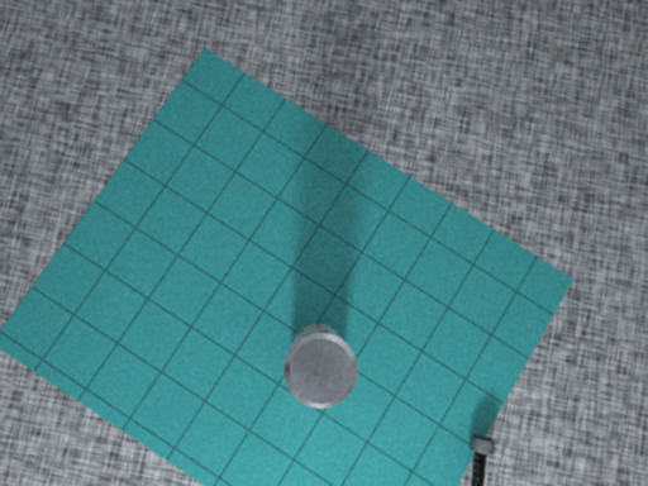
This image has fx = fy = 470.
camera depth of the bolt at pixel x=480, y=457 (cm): 45
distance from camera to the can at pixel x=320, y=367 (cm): 34
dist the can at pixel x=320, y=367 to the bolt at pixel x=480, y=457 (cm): 22
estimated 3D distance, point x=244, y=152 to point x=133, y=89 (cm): 14
